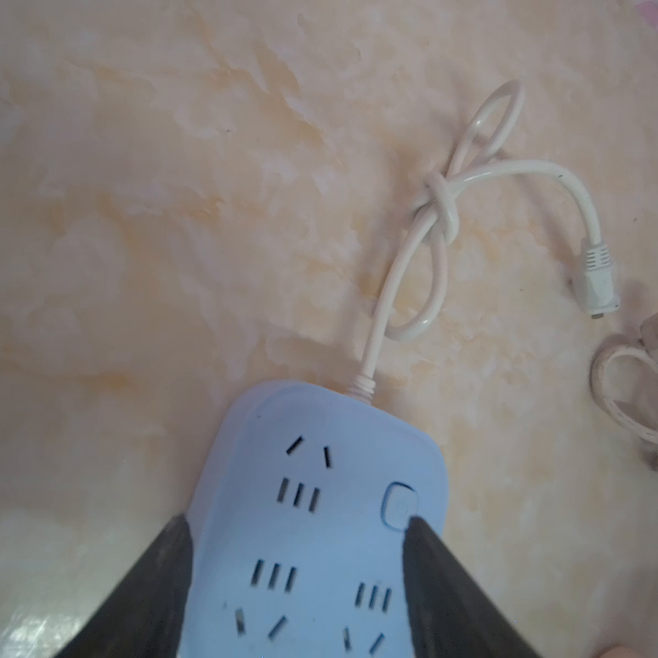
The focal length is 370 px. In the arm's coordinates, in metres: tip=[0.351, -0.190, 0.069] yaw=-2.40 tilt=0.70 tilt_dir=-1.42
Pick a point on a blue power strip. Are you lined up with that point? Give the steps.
Blue power strip: at (330, 457)
Spot straight below the gripper: (260, 500)
Error right in the image ≈ 0.026 m
Error up in the image ≈ 0.011 m
Image right, in the arm's axes = (cos(yaw), sin(yaw)) = (cos(-2.40), sin(-2.40)) = (-0.737, -0.675)
Image up, in the arm's axes = (-sin(yaw), cos(yaw)) = (0.675, -0.737)
Move = error right × image right + error up × image up = 0.026 × (-0.737, -0.675) + 0.011 × (0.675, -0.737) = (-0.012, -0.026) m
Target = tip + move = (0.351, -0.190) + (-0.012, -0.026) = (0.339, -0.216) m
Distance to move = √((-0.012)² + (-0.026)²) = 0.029 m
Lined up (within 0.02 m)? 0.029 ≥ 0.02, so no
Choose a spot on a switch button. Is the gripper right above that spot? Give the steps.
Switch button: at (400, 503)
Spot straight below the gripper: (260, 500)
Error right in the image ≈ 0.056 m
Error up in the image ≈ -0.008 m
Image right, in the arm's axes = (cos(yaw), sin(yaw)) = (cos(-2.40), sin(-2.40)) = (-0.737, -0.675)
Image up, in the arm's axes = (-sin(yaw), cos(yaw)) = (0.675, -0.737)
Move = error right × image right + error up × image up = 0.056 × (-0.737, -0.675) + (-0.008) × (0.675, -0.737) = (-0.047, -0.032) m
Target = tip + move = (0.351, -0.190) + (-0.047, -0.032) = (0.304, -0.222) m
Distance to move = √((-0.047)² + (-0.032)²) = 0.057 m
Lined up (within 0.02 m)? 0.057 ≥ 0.02, so no
